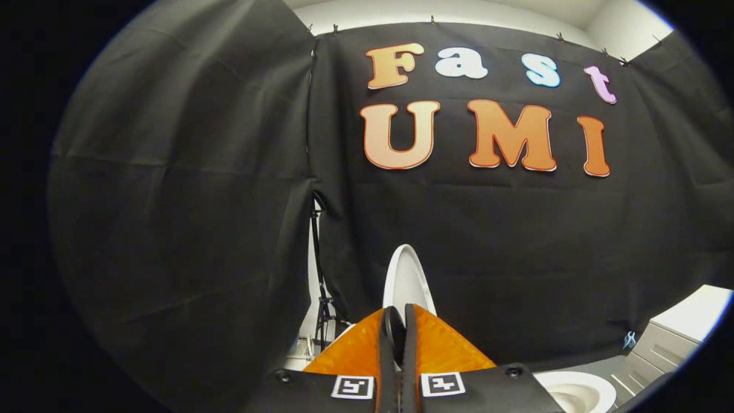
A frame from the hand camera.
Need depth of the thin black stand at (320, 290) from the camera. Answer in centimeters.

Roughly 116.6 centimeters.

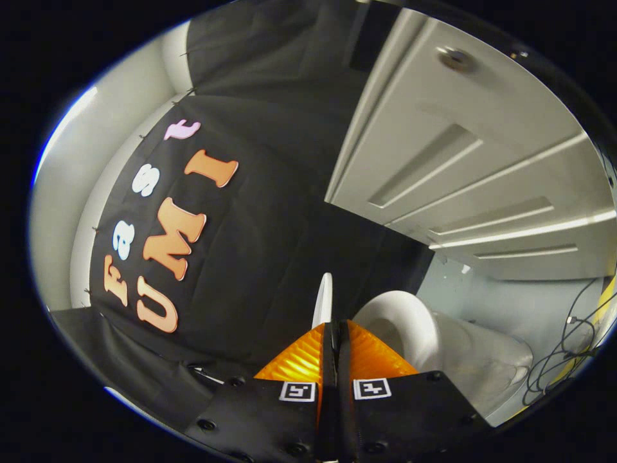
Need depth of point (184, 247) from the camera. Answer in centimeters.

Roughly 94.9 centimeters.

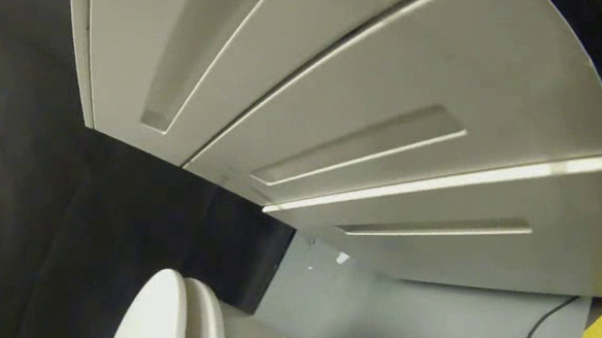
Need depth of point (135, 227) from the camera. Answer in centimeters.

Roughly 85.8 centimeters.

